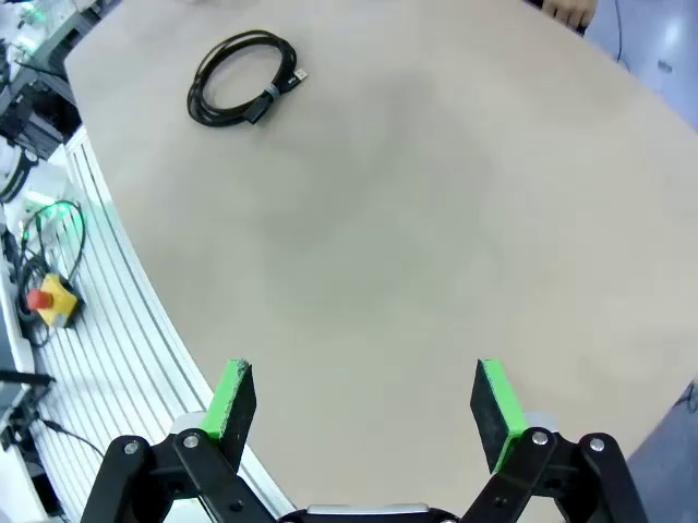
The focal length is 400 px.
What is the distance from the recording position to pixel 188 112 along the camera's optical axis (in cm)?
47.8

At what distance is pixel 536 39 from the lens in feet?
1.268

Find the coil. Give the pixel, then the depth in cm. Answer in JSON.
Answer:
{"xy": [243, 77], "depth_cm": 46.9}

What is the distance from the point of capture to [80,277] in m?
0.649

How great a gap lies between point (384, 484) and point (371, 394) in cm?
8.3

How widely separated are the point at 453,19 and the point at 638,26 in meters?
1.751

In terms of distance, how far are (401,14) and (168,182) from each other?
0.371 metres

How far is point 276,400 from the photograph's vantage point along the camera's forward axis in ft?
1.162

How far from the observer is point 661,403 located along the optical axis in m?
0.270

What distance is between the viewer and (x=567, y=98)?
361mm

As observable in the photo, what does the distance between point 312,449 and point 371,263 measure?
182 millimetres

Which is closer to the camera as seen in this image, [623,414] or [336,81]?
[623,414]

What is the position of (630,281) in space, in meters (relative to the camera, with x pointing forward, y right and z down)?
(0.305, 0.263, 0.011)

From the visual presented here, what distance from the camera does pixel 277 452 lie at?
0.340 metres

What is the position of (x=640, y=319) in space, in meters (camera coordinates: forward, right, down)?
(0.295, 0.269, 0.047)

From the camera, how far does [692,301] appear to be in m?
0.283

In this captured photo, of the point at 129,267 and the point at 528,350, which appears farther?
the point at 129,267

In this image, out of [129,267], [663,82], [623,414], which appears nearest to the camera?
[623,414]
